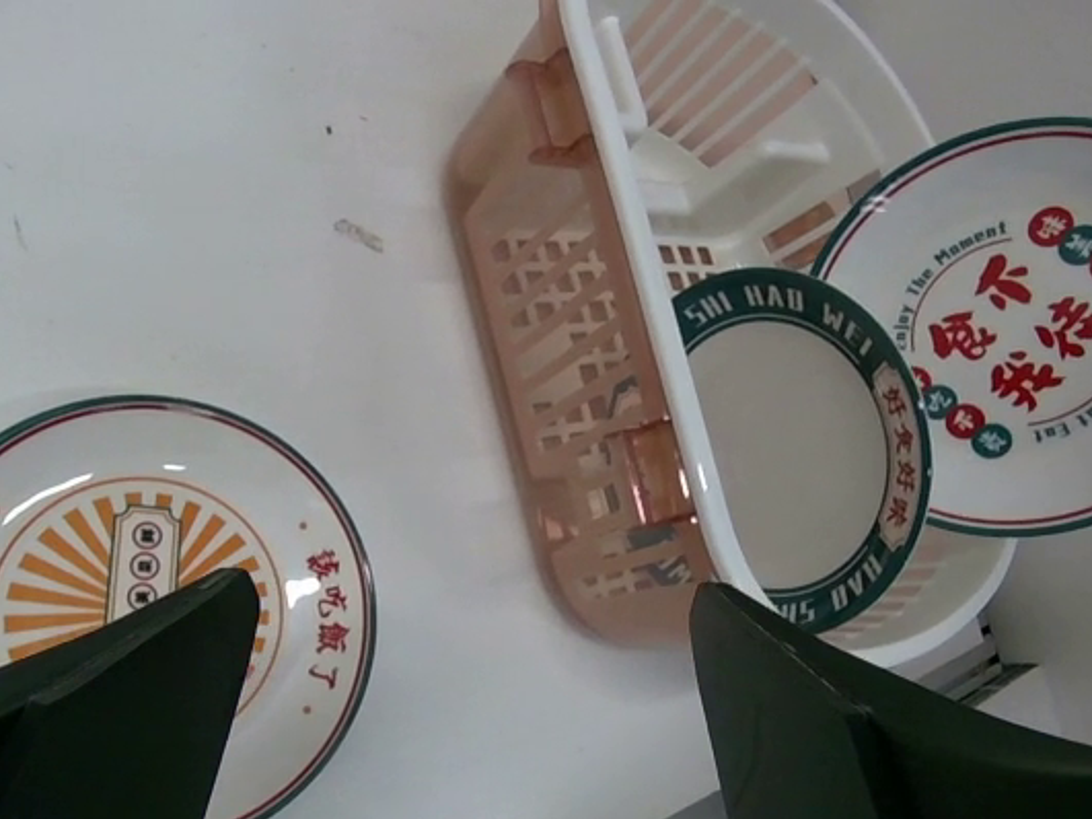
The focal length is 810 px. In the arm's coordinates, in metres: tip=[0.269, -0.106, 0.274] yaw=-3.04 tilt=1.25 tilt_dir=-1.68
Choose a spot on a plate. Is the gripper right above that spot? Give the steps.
Plate: pixel (1002, 256)
Spot straight below the gripper: (170, 682)
Gap right in the picture: about 0.335 m
Gap up in the picture: about 0.220 m
Picture right, in the arm's axes = (cos(yaw), sin(yaw)) = (cos(-3.04), sin(-3.04)) = (-0.995, -0.101)
Picture up, in the arm's axes = (-sin(yaw), cos(yaw)) = (0.101, -0.995)
Move = gap right * picture right + gap up * picture up = 0.335 * (-0.995, -0.101) + 0.220 * (0.101, -0.995) = (-0.311, -0.253) m
Goal = tip + move = (0.269, -0.106) + (-0.311, -0.253) = (-0.042, -0.359) m
Length of the move = sqrt((-0.311)^2 + (-0.253)^2) = 0.401 m
Lined up (within 0.02 m)? 0.401 >= 0.02, so no
